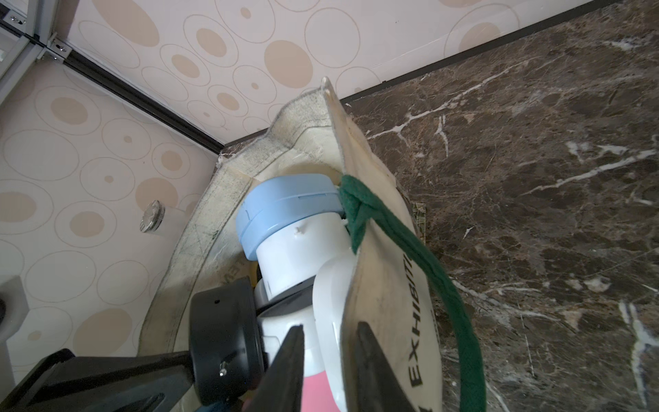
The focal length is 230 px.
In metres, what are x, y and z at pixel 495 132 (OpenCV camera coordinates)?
(0.220, -0.088, 0.303)

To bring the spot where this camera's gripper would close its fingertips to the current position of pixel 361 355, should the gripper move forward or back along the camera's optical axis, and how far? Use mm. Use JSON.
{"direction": "back", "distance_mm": 21}

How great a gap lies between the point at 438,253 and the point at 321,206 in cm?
18.7

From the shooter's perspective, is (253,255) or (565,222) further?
(565,222)

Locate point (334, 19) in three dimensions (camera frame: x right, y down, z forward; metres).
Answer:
(0.011, -0.295, 0.394)

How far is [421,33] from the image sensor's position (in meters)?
0.390

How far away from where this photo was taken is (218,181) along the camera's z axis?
0.211 m

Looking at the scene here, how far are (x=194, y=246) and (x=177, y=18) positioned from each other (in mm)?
442

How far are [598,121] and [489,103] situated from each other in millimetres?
110

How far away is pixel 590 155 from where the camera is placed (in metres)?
0.242

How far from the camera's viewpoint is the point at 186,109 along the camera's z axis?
665mm

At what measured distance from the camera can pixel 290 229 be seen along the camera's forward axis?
0.180m

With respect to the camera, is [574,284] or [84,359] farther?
[574,284]

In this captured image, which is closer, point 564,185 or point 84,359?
point 84,359

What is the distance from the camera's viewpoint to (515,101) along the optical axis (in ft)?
0.994

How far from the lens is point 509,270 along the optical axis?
248 millimetres

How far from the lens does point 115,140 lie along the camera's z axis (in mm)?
602

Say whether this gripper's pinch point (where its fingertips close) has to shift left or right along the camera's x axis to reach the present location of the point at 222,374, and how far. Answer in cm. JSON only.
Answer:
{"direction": "left", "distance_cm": 7.6}

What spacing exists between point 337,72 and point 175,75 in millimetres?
395

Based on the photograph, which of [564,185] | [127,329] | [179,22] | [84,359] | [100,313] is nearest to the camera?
[84,359]

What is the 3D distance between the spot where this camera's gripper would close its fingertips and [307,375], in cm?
8.0

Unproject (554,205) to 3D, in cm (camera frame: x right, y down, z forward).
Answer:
(24.1, 0.1, 24.5)

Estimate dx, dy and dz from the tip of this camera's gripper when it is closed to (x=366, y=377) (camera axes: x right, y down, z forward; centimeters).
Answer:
(1.0, -0.4, -2.9)

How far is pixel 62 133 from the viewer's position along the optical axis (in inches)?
20.70

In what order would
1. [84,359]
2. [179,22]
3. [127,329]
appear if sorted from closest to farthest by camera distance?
[84,359], [179,22], [127,329]

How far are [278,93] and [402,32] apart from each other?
0.991 feet

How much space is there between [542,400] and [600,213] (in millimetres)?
173
